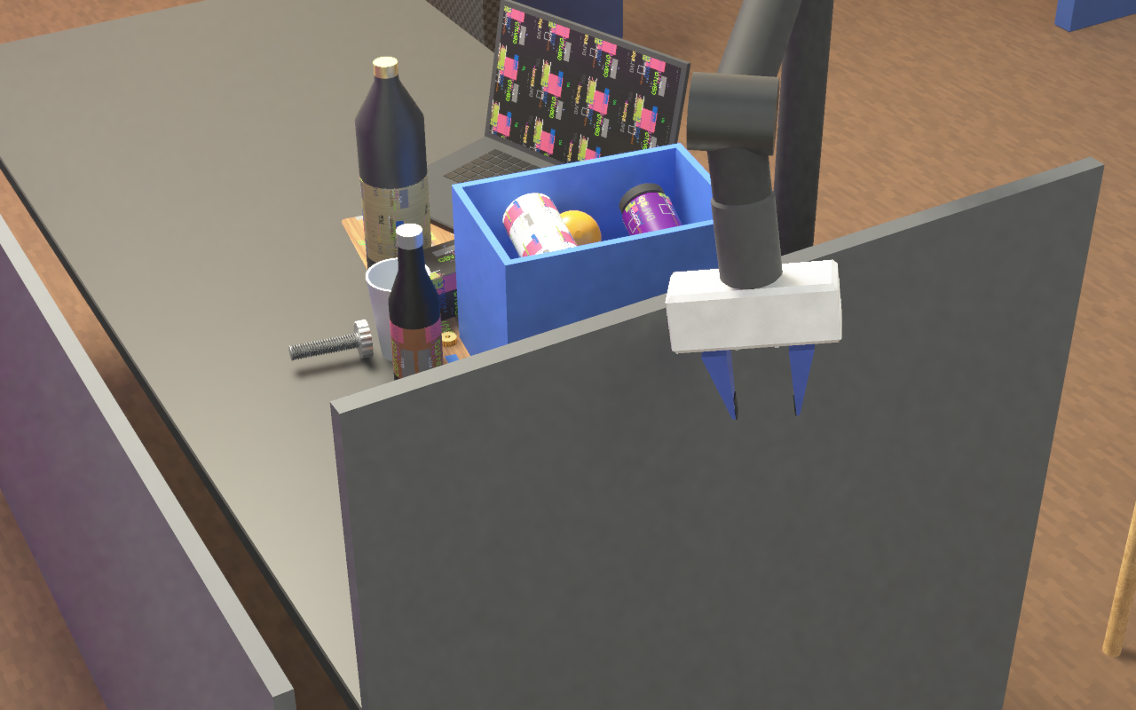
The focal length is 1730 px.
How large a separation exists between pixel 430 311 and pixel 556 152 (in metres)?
0.618

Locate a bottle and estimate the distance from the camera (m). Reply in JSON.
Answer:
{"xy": [414, 309], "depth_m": 2.001}

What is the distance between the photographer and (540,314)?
6.509ft

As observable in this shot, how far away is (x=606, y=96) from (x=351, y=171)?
0.405 m

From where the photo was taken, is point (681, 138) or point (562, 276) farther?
point (681, 138)

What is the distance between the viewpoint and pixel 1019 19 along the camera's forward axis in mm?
4709

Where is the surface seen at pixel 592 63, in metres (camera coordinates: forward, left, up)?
(2.475, -0.035, 0.416)

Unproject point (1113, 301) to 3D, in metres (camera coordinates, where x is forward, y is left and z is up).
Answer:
(3.534, -1.113, 0.110)

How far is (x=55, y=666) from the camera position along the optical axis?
2.689 metres

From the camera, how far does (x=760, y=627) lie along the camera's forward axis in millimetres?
1848

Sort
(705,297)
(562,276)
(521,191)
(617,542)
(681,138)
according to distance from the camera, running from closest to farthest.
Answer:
(705,297) < (617,542) < (562,276) < (521,191) < (681,138)

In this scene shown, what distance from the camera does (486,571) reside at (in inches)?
62.69

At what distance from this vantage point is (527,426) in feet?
5.013

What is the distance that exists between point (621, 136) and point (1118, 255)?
1636mm

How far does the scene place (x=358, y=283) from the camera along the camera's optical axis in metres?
2.320

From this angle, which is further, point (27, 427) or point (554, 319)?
point (27, 427)

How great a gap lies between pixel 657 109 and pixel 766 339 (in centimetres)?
101.7

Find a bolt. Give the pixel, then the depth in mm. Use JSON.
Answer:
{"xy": [337, 343], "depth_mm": 2147}

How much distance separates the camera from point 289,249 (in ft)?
7.854
